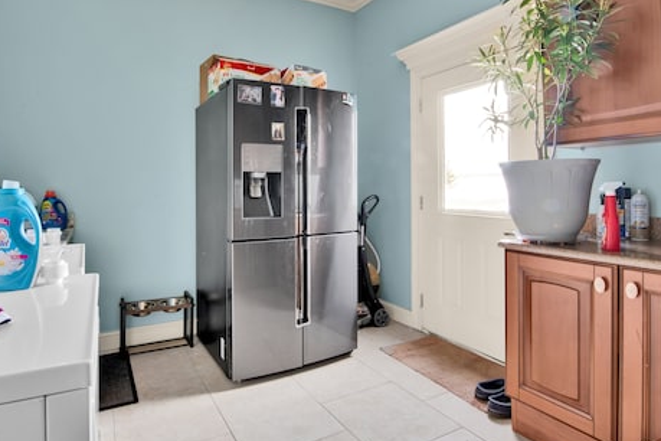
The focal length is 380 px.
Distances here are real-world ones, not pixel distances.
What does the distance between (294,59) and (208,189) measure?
5.04 ft

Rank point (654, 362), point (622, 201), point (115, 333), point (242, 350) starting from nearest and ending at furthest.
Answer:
point (654, 362) → point (622, 201) → point (242, 350) → point (115, 333)

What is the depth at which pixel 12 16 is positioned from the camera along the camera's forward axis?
7.16 ft

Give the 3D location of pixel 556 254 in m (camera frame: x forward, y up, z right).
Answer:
(1.68, -0.13, 0.91)

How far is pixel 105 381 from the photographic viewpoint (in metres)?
2.24

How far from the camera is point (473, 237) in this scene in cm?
275

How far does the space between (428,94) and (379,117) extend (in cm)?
58

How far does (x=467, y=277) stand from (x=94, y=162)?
273 cm

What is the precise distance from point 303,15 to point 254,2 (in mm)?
485

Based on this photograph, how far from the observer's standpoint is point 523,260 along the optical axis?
1.81m

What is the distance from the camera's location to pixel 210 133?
246 cm

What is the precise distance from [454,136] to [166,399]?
8.23 ft

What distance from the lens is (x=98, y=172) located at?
2526 mm

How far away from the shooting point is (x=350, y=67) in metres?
3.72

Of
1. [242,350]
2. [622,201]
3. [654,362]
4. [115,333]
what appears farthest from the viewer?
[115,333]

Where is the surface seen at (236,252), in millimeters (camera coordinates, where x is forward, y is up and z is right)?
(2215, -184, -561)

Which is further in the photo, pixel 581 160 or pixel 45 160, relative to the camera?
pixel 45 160

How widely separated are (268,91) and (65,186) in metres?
1.55

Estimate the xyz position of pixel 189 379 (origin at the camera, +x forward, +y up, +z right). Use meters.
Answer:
(2.33, -0.96, -0.87)

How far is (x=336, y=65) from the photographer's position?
11.9 ft

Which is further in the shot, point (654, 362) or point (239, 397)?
point (239, 397)

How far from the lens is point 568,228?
5.70 feet
